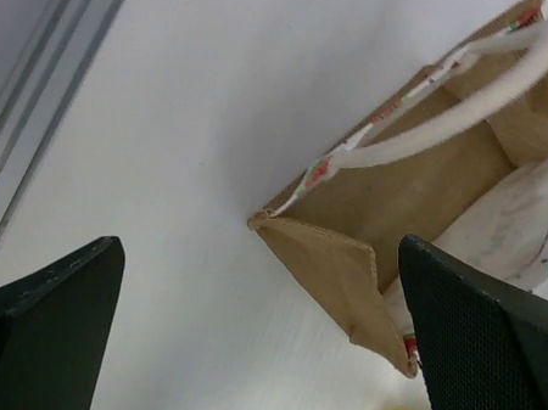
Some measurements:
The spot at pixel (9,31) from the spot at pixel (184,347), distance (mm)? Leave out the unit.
353
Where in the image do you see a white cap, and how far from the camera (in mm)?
Can't see any white cap.
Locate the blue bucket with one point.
No blue bucket in this image.
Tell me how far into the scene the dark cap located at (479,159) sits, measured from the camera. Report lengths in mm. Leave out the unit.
Dark cap not found.
